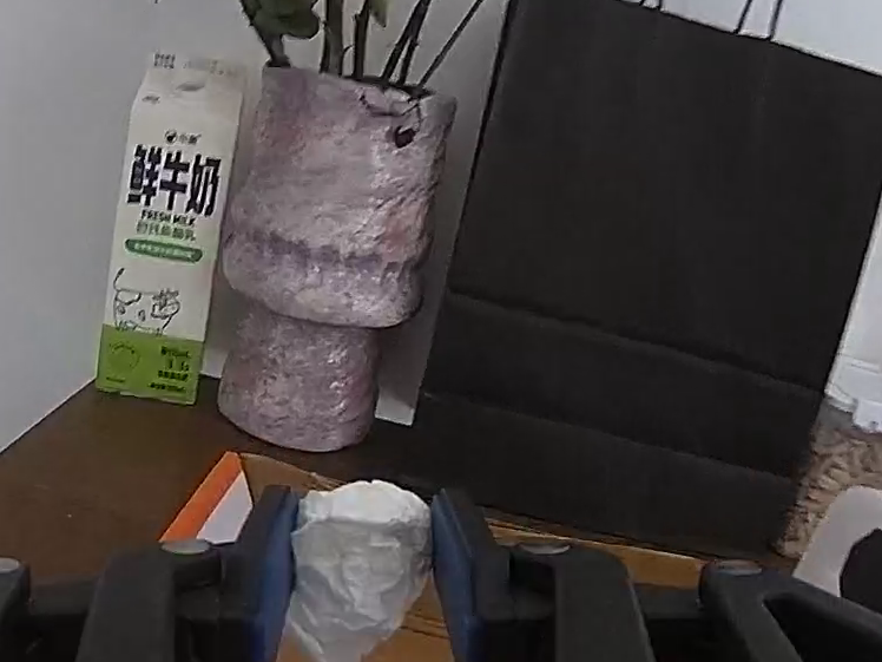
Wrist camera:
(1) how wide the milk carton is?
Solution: 2.7 inches
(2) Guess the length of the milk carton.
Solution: 9.0 inches
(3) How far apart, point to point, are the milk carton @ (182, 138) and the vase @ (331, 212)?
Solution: 4.6 inches
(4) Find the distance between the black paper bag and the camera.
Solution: 19.7 inches
